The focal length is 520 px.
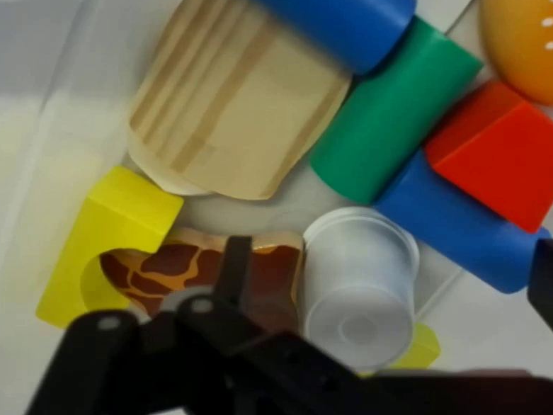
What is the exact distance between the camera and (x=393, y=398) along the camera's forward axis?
0.079 m

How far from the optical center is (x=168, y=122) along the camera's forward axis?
0.602ft

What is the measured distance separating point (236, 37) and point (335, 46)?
3.5 cm

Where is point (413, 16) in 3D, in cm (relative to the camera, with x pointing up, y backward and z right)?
(5.9, -15.9, 4.3)

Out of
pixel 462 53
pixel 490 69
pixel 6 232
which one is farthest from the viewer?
pixel 6 232

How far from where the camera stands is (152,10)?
0.581 feet

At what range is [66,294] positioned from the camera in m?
0.194

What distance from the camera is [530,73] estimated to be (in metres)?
0.166

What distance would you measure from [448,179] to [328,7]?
0.067 m

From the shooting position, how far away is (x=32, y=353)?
256mm

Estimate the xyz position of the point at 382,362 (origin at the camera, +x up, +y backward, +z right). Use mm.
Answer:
(-53, -179, 36)

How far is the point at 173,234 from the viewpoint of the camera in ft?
0.667

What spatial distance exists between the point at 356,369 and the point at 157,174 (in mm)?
101

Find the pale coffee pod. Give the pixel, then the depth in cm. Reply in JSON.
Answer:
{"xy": [359, 293], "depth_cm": 16.7}

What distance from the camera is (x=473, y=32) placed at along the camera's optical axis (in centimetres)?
17.4

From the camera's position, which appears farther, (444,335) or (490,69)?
(444,335)

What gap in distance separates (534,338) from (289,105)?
15.4 cm

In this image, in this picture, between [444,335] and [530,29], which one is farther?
[444,335]
